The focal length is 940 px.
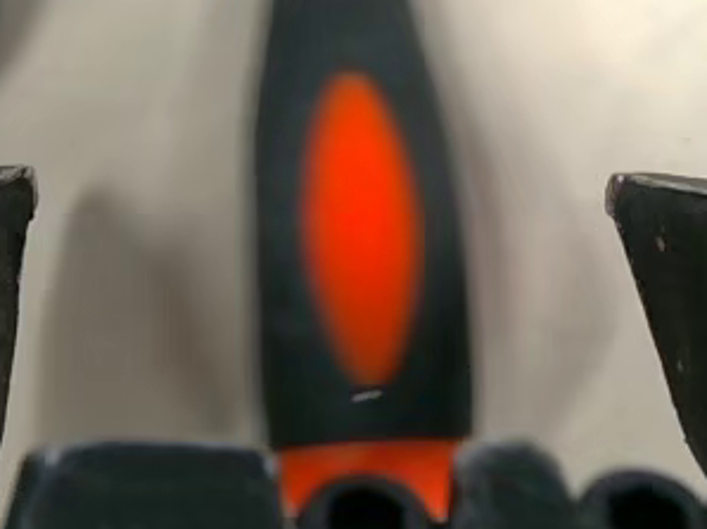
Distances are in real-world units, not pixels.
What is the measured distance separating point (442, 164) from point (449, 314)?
0.02 meters

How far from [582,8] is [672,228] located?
0.04 meters

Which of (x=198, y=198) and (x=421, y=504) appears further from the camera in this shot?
(x=198, y=198)

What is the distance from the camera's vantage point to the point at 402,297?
0.322ft

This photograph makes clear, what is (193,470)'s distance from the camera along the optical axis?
5.6cm

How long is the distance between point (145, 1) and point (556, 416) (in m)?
0.07

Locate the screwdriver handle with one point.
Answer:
[364, 228]

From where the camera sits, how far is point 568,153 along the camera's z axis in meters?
0.12

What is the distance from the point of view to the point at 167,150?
11.8 centimetres

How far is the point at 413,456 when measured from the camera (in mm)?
95

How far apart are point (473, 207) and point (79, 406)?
0.05 meters

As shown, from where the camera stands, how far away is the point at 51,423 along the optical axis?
0.11 metres

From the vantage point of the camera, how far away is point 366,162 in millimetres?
101

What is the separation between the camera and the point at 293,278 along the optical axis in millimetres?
99

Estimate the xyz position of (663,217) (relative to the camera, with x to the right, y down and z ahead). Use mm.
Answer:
(30, -5, 96)

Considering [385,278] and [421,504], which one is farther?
[385,278]

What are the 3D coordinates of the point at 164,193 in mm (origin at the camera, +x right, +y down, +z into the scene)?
(-24, -9, 116)
